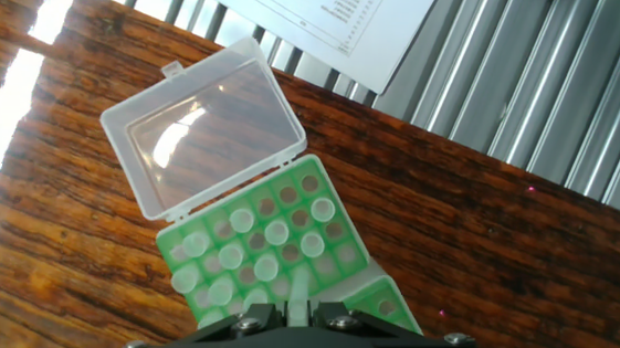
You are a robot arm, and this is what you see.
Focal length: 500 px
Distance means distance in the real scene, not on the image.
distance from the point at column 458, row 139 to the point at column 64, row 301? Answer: 39.8 centimeters
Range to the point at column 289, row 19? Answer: 45.9 centimeters
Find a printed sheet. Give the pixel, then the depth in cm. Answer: column 325, row 9, 45.8 centimeters
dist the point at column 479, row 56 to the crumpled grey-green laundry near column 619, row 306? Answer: I'd need a view that shows the crumpled grey-green laundry, and this one doesn't.
